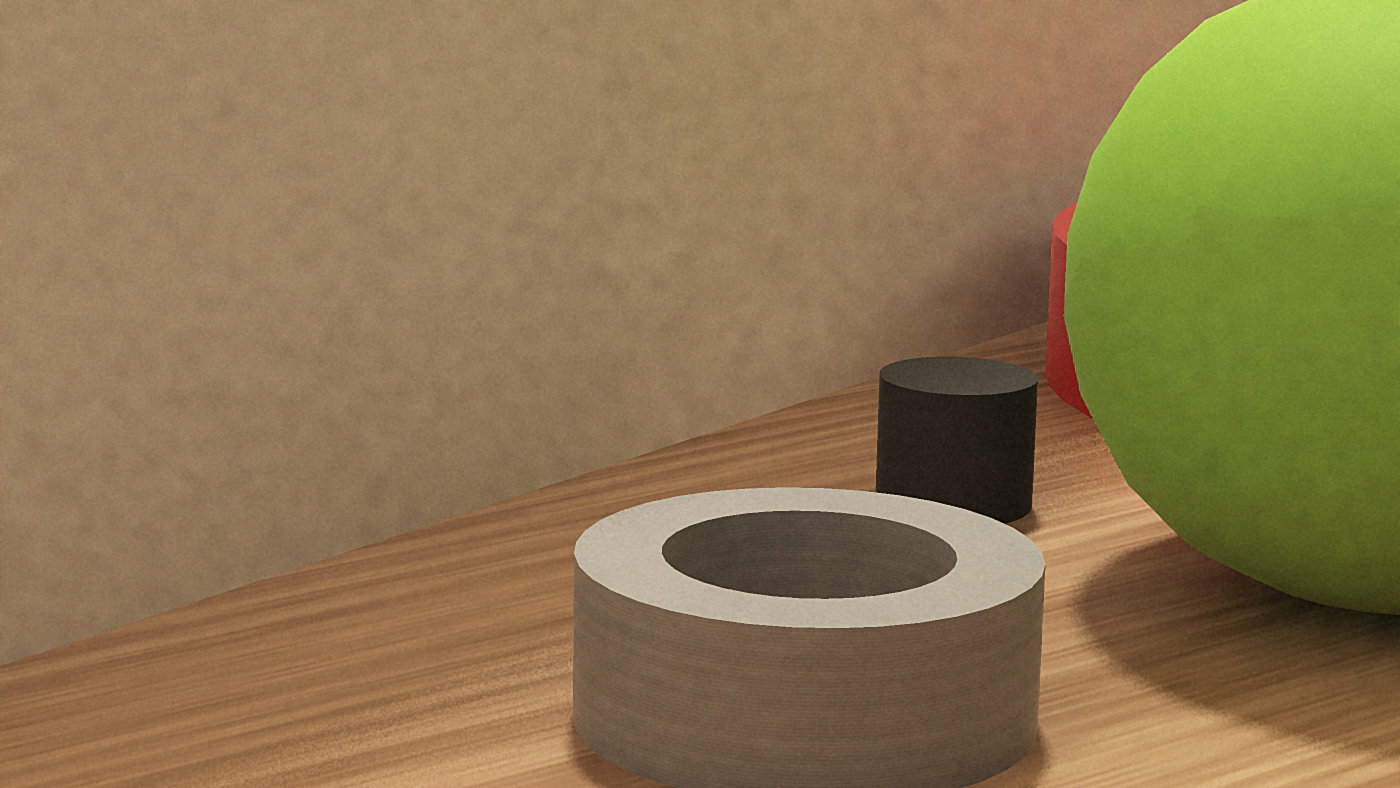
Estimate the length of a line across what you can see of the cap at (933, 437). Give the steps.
Actual size: about 2.1 cm
Edges: (877, 435), (1034, 442)
Size in pixels = sqrt((1034 - 877)^2 + (442 - 435)^2) = 157 px
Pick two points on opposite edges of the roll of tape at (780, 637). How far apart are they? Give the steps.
Actual size: about 5.0 cm
Edges: (573, 637), (1041, 637)
Size in pixels = 1041 - 573 = 468 px
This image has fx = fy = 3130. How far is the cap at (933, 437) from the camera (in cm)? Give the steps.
Distance from the camera = focal length * actual size / size in pixels = 3130 * 2.1 / 157 = 41.9 cm
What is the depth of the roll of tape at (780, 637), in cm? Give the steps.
Distance from the camera = focal length * actual size / size in pixels = 3130 * 5.0 / 468 = 33.4 cm
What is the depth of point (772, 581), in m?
0.356
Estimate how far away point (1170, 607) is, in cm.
38.4
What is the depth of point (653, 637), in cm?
32.1
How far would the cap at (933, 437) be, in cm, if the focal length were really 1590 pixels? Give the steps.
Distance from the camera = focal length * actual size / size in pixels = 1590 * 2.1 / 157 = 21.3 cm
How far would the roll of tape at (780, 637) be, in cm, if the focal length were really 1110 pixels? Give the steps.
Distance from the camera = focal length * actual size / size in pixels = 1110 * 5.0 / 468 = 11.9 cm
